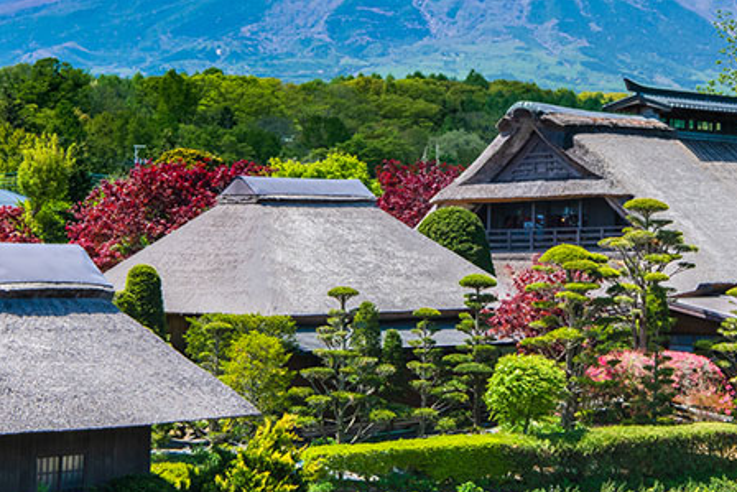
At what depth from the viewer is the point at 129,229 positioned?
4472 cm

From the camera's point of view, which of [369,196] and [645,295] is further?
[369,196]

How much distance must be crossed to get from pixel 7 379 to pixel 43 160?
37815 mm

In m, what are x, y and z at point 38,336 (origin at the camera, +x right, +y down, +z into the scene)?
(-4.72, 1.28, 21.23)

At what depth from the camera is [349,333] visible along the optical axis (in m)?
31.4

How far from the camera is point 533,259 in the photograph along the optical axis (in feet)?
143

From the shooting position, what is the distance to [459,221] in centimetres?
4082

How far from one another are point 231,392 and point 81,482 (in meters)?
2.54

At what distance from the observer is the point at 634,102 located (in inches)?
1920

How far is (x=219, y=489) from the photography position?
22.2 m

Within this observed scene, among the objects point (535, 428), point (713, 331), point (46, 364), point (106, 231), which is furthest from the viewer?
point (106, 231)

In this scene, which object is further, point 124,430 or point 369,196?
point 369,196

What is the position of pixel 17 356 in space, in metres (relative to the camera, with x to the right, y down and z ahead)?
(-4.88, 1.51, 20.65)

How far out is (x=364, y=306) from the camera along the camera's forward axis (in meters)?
30.9

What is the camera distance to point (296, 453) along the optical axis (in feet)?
80.2

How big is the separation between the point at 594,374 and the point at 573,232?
12.0 metres

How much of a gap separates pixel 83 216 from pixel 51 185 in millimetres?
11045

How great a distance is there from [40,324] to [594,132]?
25.6 metres

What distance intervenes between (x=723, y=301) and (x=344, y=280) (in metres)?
9.94

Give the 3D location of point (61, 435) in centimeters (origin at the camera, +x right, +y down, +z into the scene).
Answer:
(-435, 267, 2114)

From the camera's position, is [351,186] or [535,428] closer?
[535,428]

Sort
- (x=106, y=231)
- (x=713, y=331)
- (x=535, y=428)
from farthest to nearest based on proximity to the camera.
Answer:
(x=106, y=231) → (x=713, y=331) → (x=535, y=428)

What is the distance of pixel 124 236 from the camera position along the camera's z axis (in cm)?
4465
